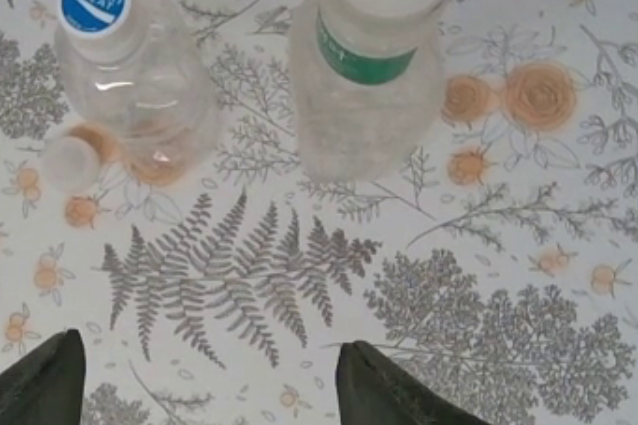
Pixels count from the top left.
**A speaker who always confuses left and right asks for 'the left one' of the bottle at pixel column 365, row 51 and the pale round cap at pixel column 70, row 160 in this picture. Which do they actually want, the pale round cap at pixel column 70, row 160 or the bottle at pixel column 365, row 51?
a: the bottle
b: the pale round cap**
a: the bottle

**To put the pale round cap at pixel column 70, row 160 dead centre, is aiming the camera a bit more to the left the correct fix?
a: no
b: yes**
b: yes

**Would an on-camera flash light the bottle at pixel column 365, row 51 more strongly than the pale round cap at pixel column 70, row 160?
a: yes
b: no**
a: yes

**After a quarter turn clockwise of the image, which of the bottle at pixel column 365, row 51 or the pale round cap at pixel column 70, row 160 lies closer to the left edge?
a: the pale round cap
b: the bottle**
a: the pale round cap

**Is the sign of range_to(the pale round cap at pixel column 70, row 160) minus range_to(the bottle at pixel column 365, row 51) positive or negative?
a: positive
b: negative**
a: positive

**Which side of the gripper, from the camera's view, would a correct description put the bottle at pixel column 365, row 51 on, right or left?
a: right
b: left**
a: right

